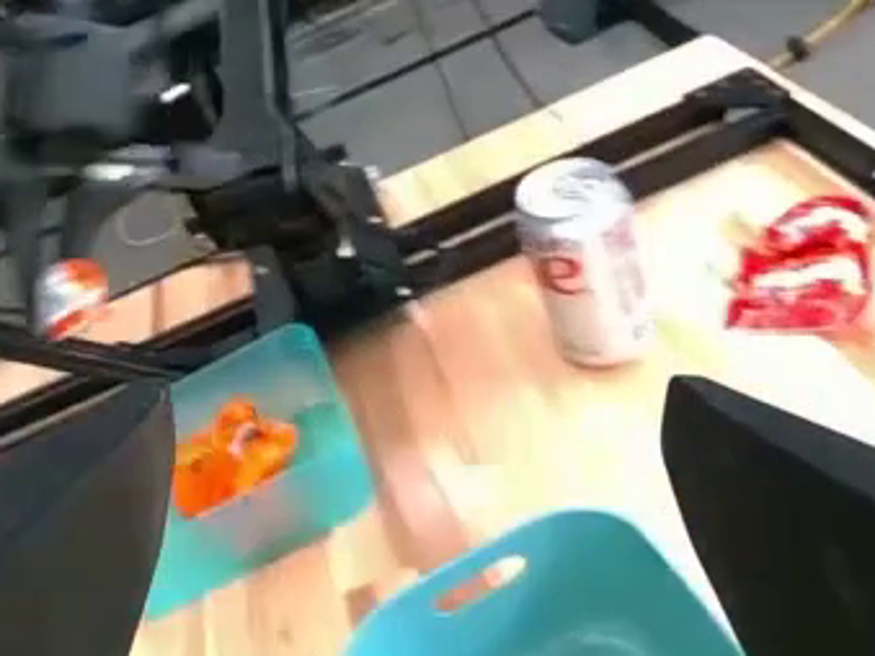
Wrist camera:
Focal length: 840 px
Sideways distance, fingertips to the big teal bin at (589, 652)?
Around 102 millimetres to the right.
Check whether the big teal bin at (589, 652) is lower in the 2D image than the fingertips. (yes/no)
Yes.
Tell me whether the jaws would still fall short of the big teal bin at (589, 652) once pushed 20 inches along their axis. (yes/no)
No.
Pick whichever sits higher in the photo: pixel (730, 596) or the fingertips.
The fingertips are higher in the photo.
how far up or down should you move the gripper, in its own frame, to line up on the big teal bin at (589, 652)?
It's 253 millimetres down in the gripper's frame.
